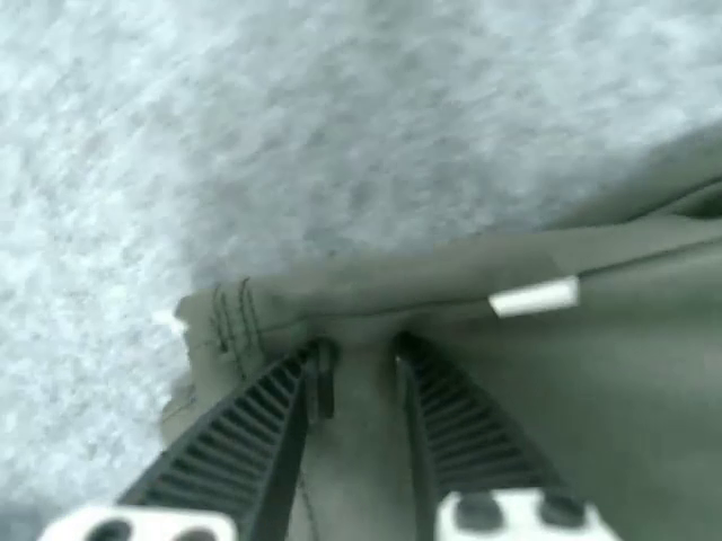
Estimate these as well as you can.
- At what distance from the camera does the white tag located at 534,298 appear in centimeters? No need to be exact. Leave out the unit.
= 11
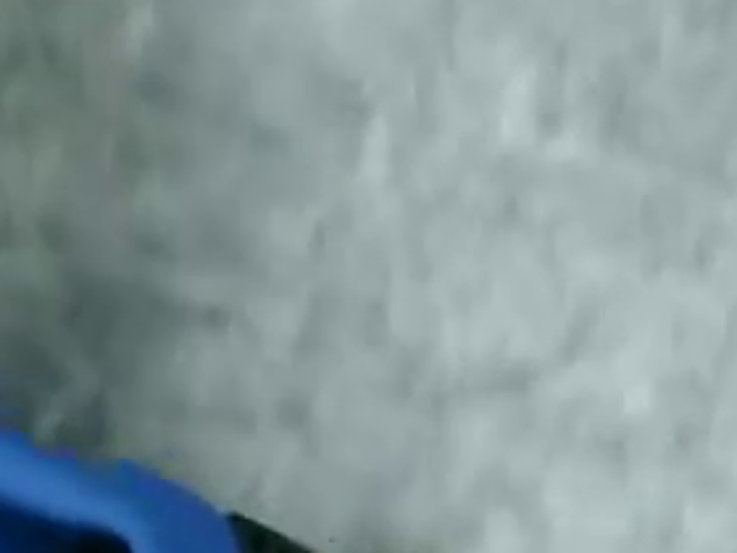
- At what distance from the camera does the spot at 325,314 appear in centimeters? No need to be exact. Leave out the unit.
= 14
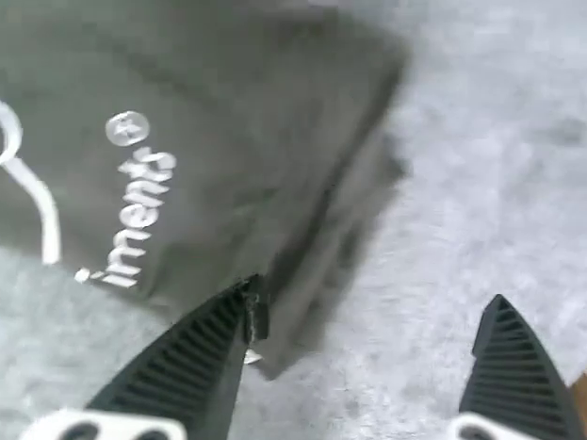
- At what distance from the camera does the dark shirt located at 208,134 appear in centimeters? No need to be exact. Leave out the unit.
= 18
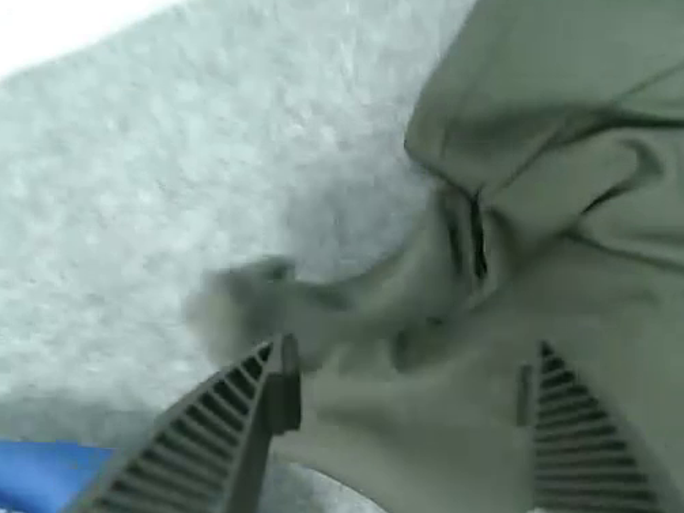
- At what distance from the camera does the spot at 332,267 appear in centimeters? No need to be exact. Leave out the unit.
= 27
